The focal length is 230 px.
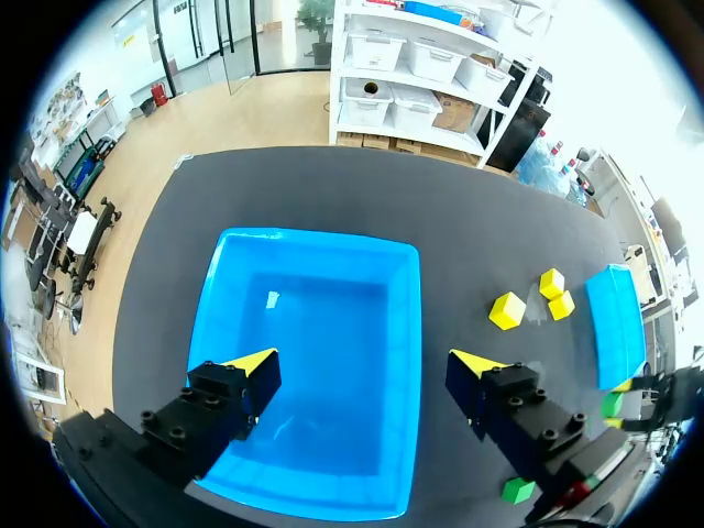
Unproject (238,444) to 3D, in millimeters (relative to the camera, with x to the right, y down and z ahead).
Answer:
(-124, 175, 156)

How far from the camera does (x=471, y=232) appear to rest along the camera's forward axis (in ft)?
0.97

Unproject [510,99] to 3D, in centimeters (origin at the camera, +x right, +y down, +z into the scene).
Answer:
(99.8, -114.2, 99.5)

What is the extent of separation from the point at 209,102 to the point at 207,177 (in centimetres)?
256.4

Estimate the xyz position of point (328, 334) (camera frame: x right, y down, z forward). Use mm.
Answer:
(-34, 65, 221)

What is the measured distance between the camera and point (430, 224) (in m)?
0.29

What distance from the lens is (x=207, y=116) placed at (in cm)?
149.0

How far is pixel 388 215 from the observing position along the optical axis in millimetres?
289

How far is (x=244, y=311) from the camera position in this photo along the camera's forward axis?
216 mm

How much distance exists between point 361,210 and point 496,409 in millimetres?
263

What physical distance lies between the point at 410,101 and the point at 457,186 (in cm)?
118.3

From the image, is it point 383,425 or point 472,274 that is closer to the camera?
point 383,425

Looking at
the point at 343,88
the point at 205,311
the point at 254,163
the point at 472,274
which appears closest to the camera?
the point at 205,311

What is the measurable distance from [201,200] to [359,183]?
0.23 m

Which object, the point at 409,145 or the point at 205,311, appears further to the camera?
the point at 409,145

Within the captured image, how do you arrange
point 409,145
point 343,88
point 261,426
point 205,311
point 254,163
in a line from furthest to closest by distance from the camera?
point 409,145 → point 343,88 → point 254,163 → point 261,426 → point 205,311

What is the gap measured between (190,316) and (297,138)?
156.0 centimetres

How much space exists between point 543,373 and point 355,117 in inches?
59.16

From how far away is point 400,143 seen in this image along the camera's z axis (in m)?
1.44

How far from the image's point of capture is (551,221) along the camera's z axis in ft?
1.14

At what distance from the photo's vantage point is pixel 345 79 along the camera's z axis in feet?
3.64

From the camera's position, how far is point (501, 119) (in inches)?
48.08

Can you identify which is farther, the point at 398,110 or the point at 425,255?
the point at 398,110
